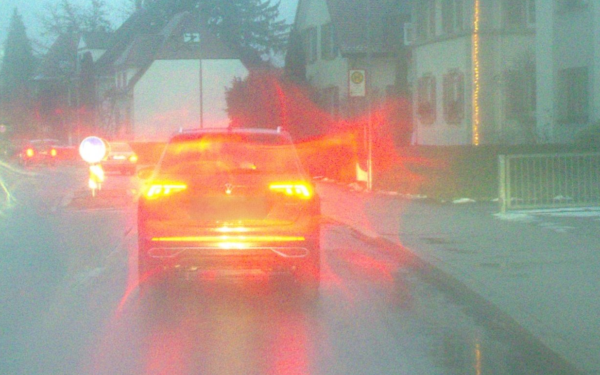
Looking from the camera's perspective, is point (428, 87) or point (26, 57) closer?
point (26, 57)

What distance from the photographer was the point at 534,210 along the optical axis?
3064 centimetres

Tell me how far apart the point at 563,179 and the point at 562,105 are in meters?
9.64

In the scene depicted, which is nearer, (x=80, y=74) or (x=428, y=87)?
(x=80, y=74)

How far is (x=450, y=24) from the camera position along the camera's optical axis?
56.3 meters

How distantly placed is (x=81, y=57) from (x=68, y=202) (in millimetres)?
3379

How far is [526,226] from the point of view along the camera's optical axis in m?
26.1

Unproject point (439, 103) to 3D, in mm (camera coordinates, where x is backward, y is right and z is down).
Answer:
(-57870, 4857, -2920)

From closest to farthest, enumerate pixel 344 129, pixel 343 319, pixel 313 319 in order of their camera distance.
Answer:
1. pixel 343 319
2. pixel 313 319
3. pixel 344 129

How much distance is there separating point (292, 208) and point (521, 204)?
14411 mm

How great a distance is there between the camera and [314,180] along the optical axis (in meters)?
15.6

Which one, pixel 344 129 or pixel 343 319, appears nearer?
pixel 343 319

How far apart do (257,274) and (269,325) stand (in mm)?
473

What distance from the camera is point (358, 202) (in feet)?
50.8

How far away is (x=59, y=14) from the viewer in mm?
38807

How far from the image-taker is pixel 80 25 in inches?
1527

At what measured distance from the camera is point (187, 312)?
15.4 m

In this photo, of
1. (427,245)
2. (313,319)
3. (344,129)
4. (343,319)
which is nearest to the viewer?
(343,319)

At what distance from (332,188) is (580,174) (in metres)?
20.1

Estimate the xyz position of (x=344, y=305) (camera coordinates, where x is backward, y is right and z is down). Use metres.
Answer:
(-15.42, 0.41, 1.09)

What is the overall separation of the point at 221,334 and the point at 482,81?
37.2 m

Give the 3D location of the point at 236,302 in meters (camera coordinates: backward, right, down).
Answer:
(-15.41, -0.58, 1.05)

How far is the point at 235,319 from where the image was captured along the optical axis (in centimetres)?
1547
